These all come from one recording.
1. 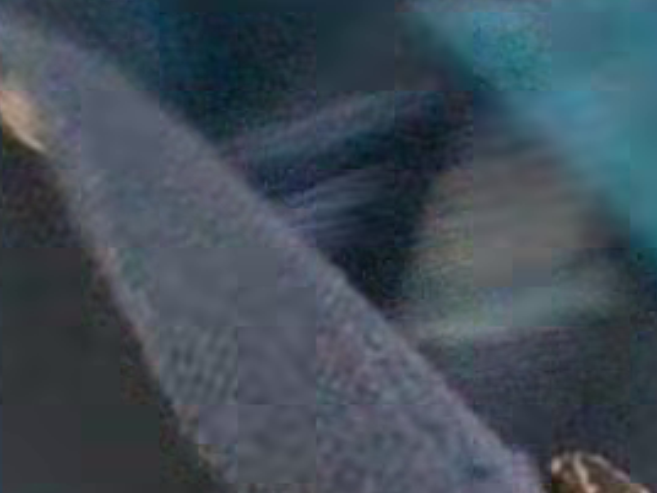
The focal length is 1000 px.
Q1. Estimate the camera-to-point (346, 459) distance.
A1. Roughly 5.9 centimeters.

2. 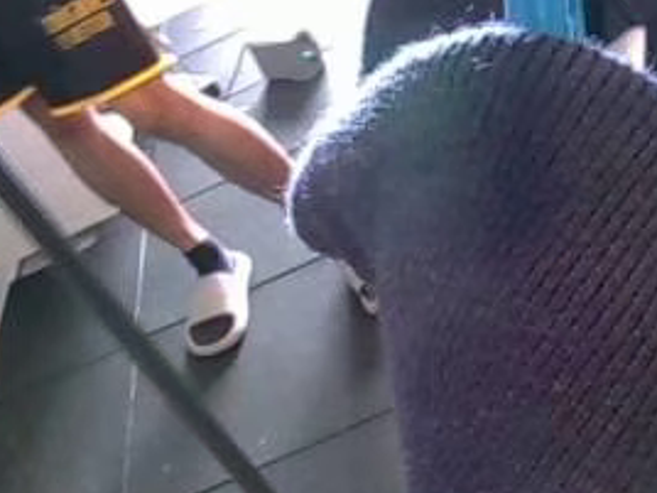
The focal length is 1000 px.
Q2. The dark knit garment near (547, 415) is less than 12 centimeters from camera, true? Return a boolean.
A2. true

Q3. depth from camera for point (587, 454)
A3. Approximately 7.4 centimeters.

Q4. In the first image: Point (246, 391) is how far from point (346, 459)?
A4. It's about 0.7 centimeters.

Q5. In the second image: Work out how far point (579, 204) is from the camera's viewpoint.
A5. Approximately 7.6 centimeters.

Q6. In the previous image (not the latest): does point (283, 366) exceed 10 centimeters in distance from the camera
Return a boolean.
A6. false

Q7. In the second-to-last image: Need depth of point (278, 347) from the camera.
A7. That's 6.1 centimeters.

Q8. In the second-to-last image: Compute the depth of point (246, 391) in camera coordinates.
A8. The depth is 5.9 centimeters.

